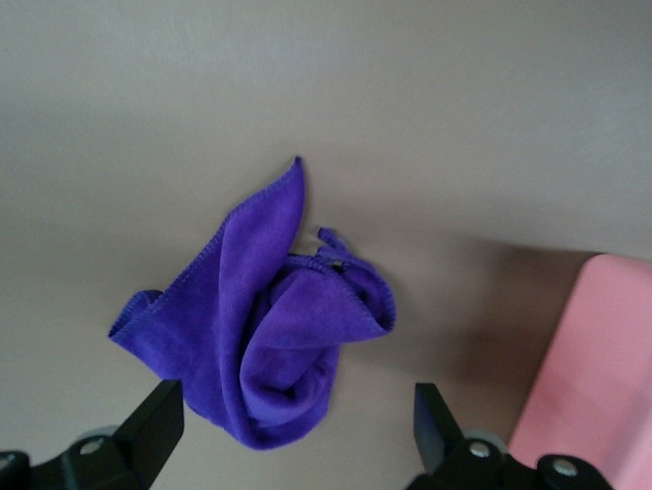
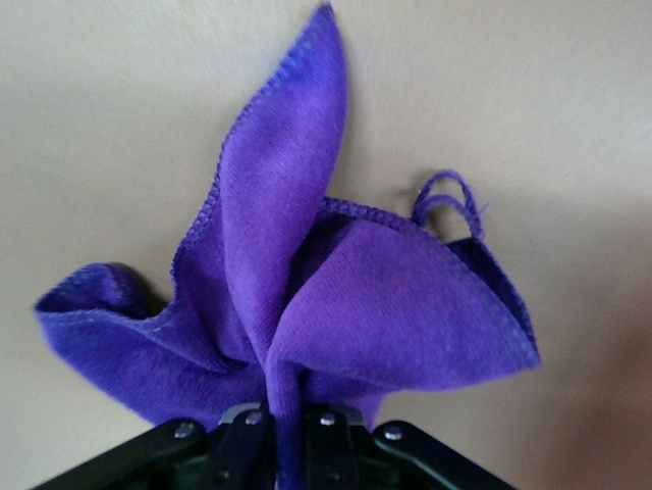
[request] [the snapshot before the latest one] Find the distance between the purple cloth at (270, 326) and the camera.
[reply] I'd estimate 241 mm.
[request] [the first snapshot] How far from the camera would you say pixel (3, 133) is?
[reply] It's about 260 mm away.
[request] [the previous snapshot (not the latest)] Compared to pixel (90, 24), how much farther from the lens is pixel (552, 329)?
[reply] Close to 43 mm.
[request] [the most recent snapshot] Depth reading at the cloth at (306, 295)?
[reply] It's about 131 mm away.
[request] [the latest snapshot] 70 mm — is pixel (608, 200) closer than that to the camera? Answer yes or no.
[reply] No.
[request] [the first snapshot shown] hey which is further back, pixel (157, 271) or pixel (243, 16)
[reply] Pixel (157, 271).
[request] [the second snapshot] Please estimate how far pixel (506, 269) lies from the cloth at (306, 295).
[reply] My estimate is 87 mm.
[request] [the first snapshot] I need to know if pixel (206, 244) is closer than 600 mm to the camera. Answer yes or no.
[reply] Yes.
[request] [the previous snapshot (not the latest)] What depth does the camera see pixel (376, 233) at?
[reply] Roughly 267 mm from the viewpoint.
